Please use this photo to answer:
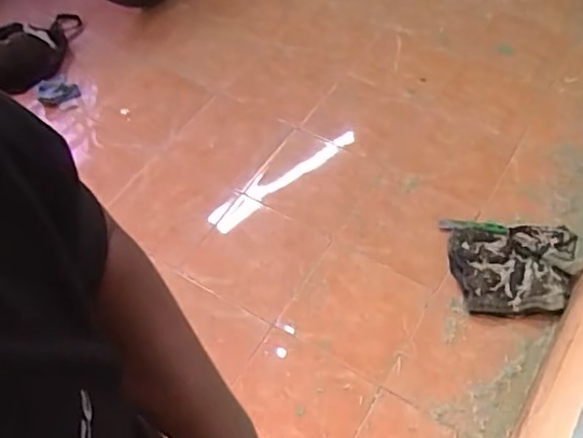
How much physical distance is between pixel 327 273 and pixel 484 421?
0.511 metres

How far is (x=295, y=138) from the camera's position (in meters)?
1.969

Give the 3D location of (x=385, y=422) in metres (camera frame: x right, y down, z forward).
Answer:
(0.211, 0.457, 1.394)

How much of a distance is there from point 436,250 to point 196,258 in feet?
2.091

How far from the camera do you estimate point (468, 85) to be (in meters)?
1.985

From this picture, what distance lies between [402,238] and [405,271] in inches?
3.79

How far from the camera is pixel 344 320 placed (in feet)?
5.026

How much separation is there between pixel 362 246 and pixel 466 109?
0.613m

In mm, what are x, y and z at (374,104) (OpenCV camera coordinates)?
(266, -368, 1986)

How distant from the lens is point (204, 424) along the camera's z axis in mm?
412

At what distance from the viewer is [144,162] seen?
185.7 cm

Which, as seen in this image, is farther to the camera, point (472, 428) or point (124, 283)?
point (472, 428)

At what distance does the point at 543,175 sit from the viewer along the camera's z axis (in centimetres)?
178.8

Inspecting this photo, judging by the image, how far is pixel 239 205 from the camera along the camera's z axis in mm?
1669

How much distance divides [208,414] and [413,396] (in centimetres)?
110.5

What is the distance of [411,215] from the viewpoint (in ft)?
5.651

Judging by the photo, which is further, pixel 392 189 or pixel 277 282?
pixel 392 189

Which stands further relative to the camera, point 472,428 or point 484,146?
point 484,146

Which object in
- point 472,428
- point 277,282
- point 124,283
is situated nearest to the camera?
point 124,283

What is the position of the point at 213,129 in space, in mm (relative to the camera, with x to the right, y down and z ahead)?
(-250, -287, 2006)

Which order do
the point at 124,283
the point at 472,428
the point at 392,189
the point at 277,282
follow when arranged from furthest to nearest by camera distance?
the point at 392,189, the point at 277,282, the point at 472,428, the point at 124,283

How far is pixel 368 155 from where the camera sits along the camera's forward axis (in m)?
1.840

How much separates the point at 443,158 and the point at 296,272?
1.870 ft
